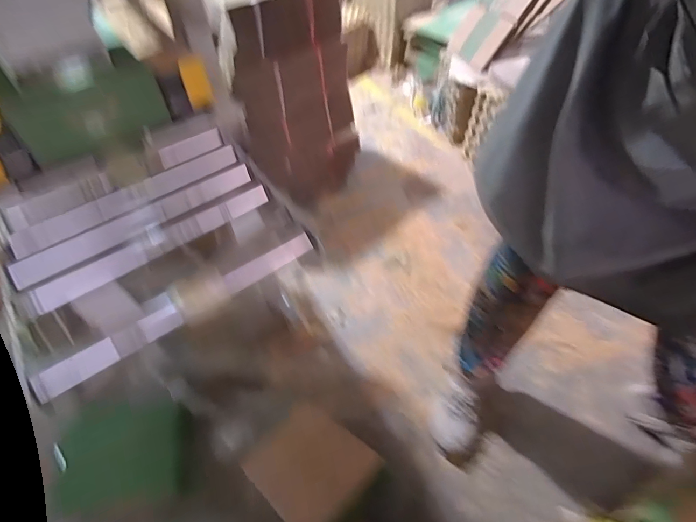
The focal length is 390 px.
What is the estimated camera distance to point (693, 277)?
1.546 feet

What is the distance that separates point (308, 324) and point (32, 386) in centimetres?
77.0

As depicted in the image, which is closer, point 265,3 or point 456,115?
point 265,3

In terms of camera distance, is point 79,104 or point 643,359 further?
point 643,359

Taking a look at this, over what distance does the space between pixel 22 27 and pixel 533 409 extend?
1191 millimetres

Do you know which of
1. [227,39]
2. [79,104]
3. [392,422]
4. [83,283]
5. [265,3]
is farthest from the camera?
[265,3]

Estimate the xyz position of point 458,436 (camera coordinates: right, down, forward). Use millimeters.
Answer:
(246, 389, 864)

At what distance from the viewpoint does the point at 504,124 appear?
536 mm

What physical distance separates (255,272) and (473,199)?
1174mm

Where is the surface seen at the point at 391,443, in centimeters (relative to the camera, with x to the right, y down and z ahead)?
(9.7, 40.6, 86.8)

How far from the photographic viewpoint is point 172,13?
724 mm

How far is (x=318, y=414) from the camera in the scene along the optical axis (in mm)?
938

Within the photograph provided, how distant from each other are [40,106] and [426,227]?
1087mm

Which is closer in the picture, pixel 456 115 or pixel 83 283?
pixel 83 283

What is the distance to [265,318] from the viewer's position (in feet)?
3.582

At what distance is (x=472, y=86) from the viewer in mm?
1487

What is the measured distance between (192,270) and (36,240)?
0.237 m

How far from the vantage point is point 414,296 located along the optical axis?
116.7 cm

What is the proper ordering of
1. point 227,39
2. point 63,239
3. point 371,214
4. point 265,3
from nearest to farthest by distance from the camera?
point 63,239 < point 227,39 < point 265,3 < point 371,214

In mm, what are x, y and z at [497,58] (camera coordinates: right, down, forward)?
(549, -747, 1434)

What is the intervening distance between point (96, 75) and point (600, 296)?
0.792m

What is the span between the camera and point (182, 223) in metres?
0.484

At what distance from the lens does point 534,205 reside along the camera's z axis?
0.534 meters
